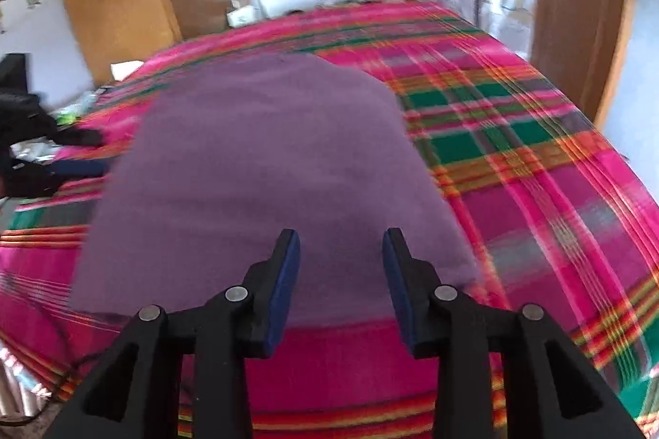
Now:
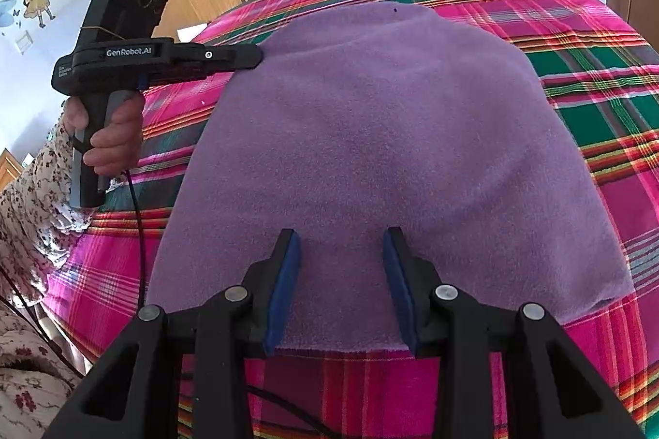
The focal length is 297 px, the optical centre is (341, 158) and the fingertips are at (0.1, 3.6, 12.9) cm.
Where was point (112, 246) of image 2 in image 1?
[38, 257]
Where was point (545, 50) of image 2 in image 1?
[427, 86]
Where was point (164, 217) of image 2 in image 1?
[82, 232]
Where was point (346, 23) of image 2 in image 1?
[245, 68]
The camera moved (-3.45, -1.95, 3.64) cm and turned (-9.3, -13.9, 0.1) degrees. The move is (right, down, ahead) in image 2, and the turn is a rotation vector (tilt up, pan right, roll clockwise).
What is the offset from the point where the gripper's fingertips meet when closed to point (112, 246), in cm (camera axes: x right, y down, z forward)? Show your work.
Match in image 1: (38, 257)
Lens distortion: too large to triangulate
Depth by eye ≈ 22.5 cm
Right of the camera ≈ -23.2 cm
Down from the camera ≈ 9.0 cm
Offset = (right, down, depth) - fingertips = (-23.2, 9.0, 22.5) - (0.1, 3.6, 12.9) = (-23.3, 5.4, 9.6) cm
Would the fingertips close on that exact spot? no
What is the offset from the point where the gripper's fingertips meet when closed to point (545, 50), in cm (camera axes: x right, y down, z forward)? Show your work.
Match in image 1: (427, 86)
Lens distortion: too large to triangulate
Depth by eye ≈ 22.0 cm
Right of the camera ≈ 19.6 cm
Down from the camera ≈ -10.3 cm
Offset = (right, down, depth) - fingertips = (19.6, -10.3, 22.0) - (0.1, 3.6, 12.9) = (19.5, -13.9, 9.1) cm
Would the fingertips close on that exact spot? no
